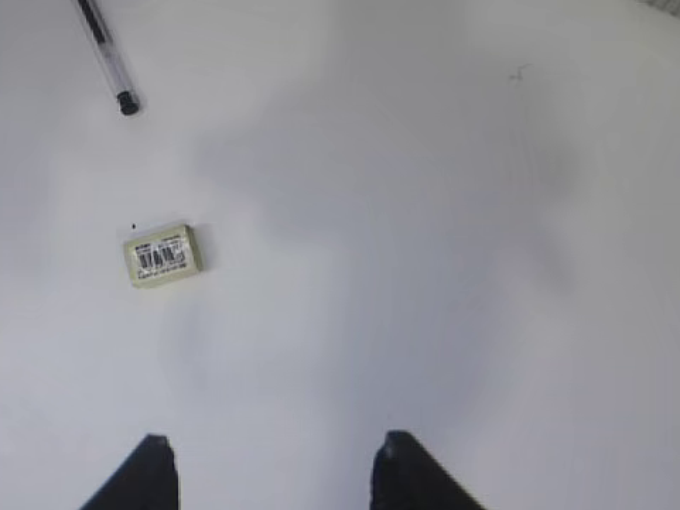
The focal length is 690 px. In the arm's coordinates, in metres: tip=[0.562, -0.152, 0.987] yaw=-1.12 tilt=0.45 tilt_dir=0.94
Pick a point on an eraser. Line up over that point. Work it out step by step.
Eraser: pixel (164, 257)
Going straight down, the gripper lands at: (359, 351)
Error right in the image ≈ -0.089 m
Error up in the image ≈ 0.043 m
Image right, in the arm's axes = (cos(yaw), sin(yaw)) = (cos(-1.12), sin(-1.12)) = (0.436, -0.900)
Image up, in the arm's axes = (-sin(yaw), cos(yaw)) = (0.900, 0.436)
Move = error right × image right + error up × image up = -0.089 × (0.436, -0.900) + 0.043 × (0.900, 0.436) = (0.000, 0.099) m
Target = tip + move = (0.562, -0.152) + (0.000, 0.099) = (0.562, -0.053) m
Distance to move = √(0.000² + 0.099²) = 0.099 m
Lined up to begin with (within 0.02 m)? 0.099 ≥ 0.02, so no
